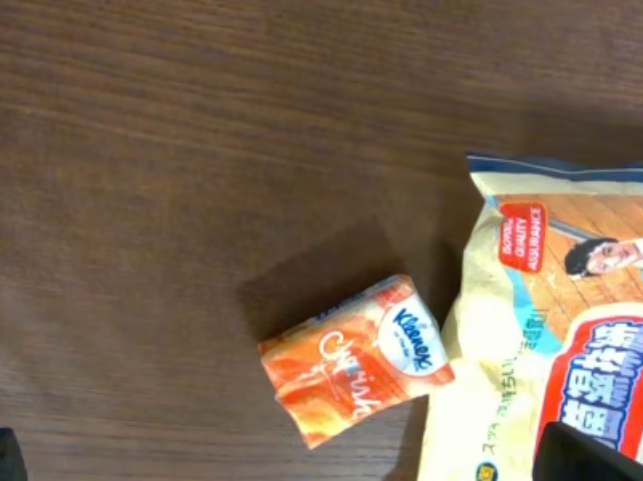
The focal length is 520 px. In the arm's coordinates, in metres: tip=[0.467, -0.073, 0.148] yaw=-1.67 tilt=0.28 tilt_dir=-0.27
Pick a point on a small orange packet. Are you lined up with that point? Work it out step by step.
Small orange packet: pixel (358, 359)
Where the gripper would land: (265, 282)
Error right in the image ≈ 0.040 m
Error up in the image ≈ -0.028 m
Image right, in the arm's axes = (cos(yaw), sin(yaw)) = (cos(-1.67), sin(-1.67)) = (-0.099, -0.995)
Image up, in the arm's axes = (-sin(yaw), cos(yaw)) = (0.995, -0.099)
Move = error right * image right + error up * image up = 0.040 * (-0.099, -0.995) + (-0.028) * (0.995, -0.099) = (-0.032, -0.037) m
Goal = tip + move = (0.467, -0.073) + (-0.032, -0.037) = (0.435, -0.110) m
Length of the move = sqrt((-0.032)^2 + (-0.037)^2) = 0.049 m
Lined up (within 0.02 m)? 0.049 >= 0.02, so no
